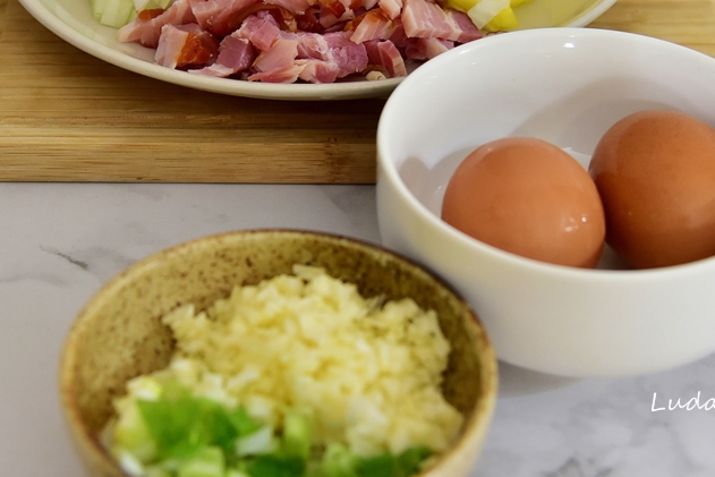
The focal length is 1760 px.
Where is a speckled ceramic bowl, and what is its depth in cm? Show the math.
Location: (147, 347)
Opposite edges: (65, 351), (483, 439)
Apparent size = √((483 − 65)² + (439 − 351)²) = 427 px
True size ≈ 12.3 cm
Distance from the camera = focal length × true size ÷ apparent size = 1760 × 12.3 ÷ 427 = 50.7 cm
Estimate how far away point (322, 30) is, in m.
0.64
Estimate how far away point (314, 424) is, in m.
0.50
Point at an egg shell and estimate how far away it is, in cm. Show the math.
Location: (528, 202)
Opposite edges: (453, 171), (603, 232)
Apparent size = √((603 − 453)² + (232 − 171)²) = 162 px
True size ≈ 4.9 cm
Distance from the camera = focal length × true size ÷ apparent size = 1760 × 4.9 ÷ 162 = 53.2 cm
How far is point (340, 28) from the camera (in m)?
0.64
